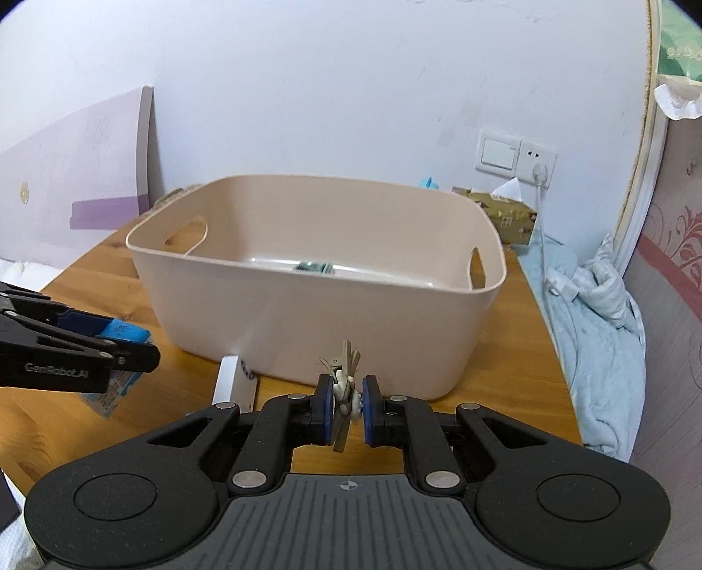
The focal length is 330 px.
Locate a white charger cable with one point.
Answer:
[542, 251]

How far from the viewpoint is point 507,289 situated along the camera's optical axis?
0.400 m

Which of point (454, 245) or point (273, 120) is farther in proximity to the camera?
point (273, 120)

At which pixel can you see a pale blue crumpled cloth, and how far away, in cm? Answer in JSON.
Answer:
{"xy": [588, 333], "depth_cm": 43.8}

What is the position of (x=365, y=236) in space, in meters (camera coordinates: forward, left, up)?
(0.375, -0.019, 0.085)

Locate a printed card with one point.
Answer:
(112, 392)

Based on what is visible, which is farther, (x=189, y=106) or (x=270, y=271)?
(x=189, y=106)

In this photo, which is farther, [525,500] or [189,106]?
[189,106]

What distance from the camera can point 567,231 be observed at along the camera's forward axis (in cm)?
62.4

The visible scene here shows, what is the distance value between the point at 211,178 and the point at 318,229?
1.706 ft

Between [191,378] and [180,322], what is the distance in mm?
55

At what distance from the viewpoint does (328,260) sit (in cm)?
40.1

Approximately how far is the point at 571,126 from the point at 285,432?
0.752 m

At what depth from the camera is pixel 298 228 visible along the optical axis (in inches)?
15.20

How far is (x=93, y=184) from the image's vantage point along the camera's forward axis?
67.2 cm

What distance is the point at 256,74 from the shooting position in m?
0.555

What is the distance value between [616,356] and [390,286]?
0.474m

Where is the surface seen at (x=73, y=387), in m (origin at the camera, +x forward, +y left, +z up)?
(0.104, 0.123, -0.035)

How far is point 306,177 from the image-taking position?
0.350 m

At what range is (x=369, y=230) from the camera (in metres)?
0.370
